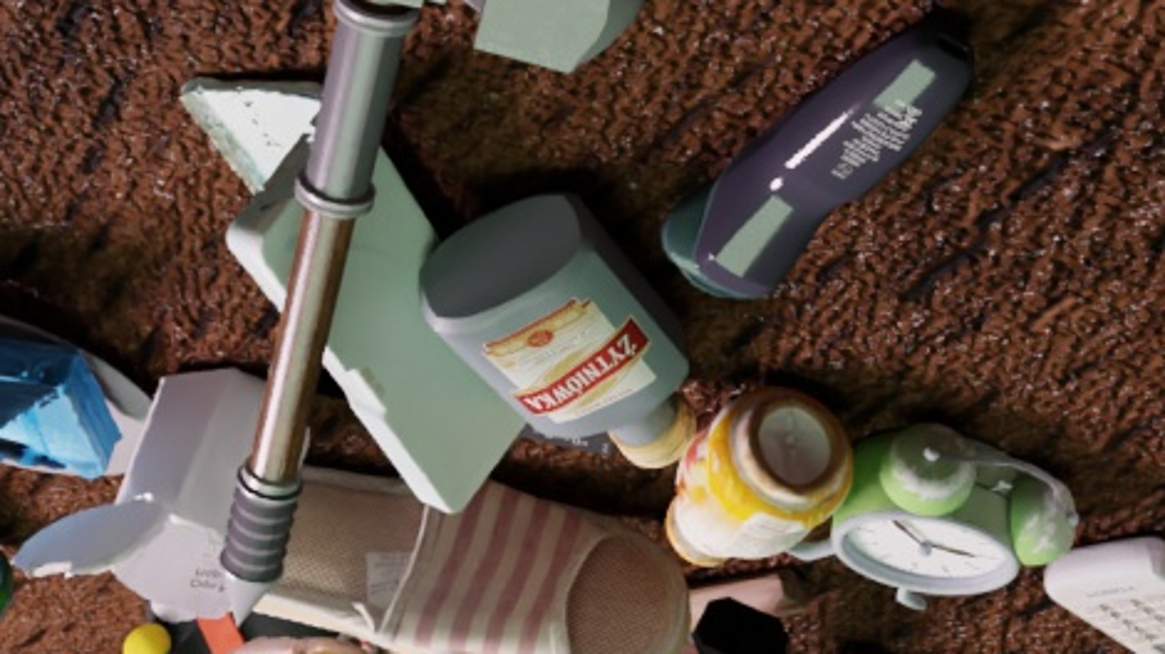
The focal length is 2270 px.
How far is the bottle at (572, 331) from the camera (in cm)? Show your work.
Opposite edges: (468, 223), (680, 457)
Real span across the line of sight ≈ 12.4 cm
Span in the image = sqrt((680 - 468)^2 + (457 - 223)^2) = 316 px
Distance from the camera = focal length * real span / span in the image = 2270 * 12.4 / 316 = 89.1 cm
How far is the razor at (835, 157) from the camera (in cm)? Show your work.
Opposite edges: (688, 282), (963, 40)
Real span across the line of sight ≈ 12.1 cm
Span in the image = sqrt((963 - 688)^2 + (282 - 40)^2) = 366 px
Distance from the camera = focal length * real span / span in the image = 2270 * 12.1 / 366 = 75.0 cm
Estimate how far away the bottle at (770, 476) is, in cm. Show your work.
Opposite edges: (675, 476), (852, 476)
Real span across the line of sight ≈ 7.5 cm
Span in the image = 852 - 675 = 177 px
Distance from the camera = focal length * real span / span in the image = 2270 * 7.5 / 177 = 96.2 cm
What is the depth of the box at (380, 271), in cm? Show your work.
Opposite edges: (189, 81), (488, 479)
Real span across the line of sight ≈ 19.5 cm
Span in the image = sqrt((488 - 189)^2 + (479 - 81)^2) = 498 px
Distance from the camera = focal length * real span / span in the image = 2270 * 19.5 / 498 = 88.9 cm
